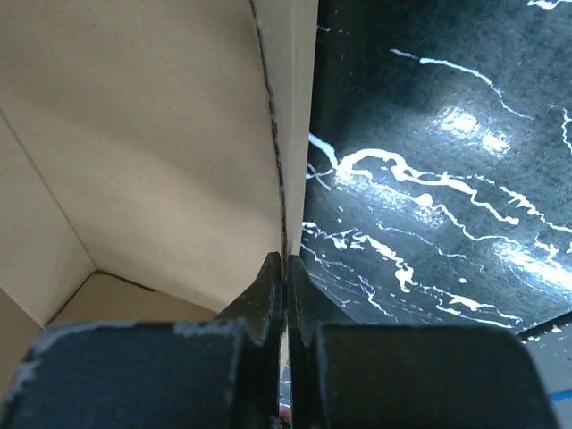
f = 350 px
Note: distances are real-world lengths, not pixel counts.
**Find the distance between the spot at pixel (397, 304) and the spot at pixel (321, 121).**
0.130 m.

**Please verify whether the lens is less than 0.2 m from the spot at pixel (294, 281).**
Yes.

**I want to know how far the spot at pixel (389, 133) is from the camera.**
0.140 m.

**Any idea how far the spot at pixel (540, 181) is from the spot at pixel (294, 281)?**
0.106 m.

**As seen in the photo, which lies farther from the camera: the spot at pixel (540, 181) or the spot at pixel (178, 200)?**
The spot at pixel (178, 200).

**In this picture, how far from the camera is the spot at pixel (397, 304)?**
0.218 m.

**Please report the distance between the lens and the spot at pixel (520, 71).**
0.112 m.

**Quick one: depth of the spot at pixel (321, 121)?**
0.145 m.

